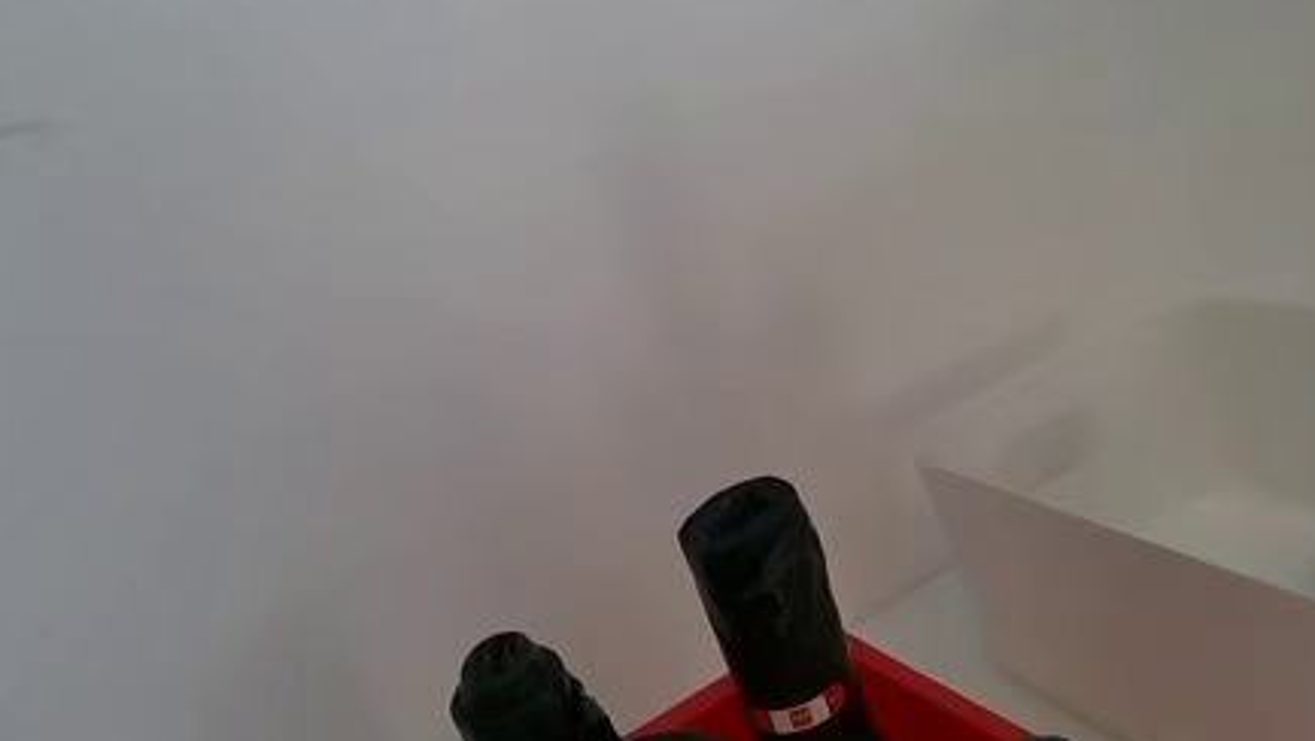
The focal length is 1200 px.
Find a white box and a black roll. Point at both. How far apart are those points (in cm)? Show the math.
White box: at (1140, 496), depth ≈ 60.8 cm
Black roll: at (751, 542), depth ≈ 39.2 cm
Gap in the image plane ≈ 20.2 cm
Depth gap = 60.8 − 39.2 = 21.6 cm
Distance = √(gap in the image plane² + depth gap²) = √(20.2² + 21.6²) = 29.6 cm
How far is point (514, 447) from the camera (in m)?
0.523
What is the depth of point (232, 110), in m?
0.447
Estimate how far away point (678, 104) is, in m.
0.534
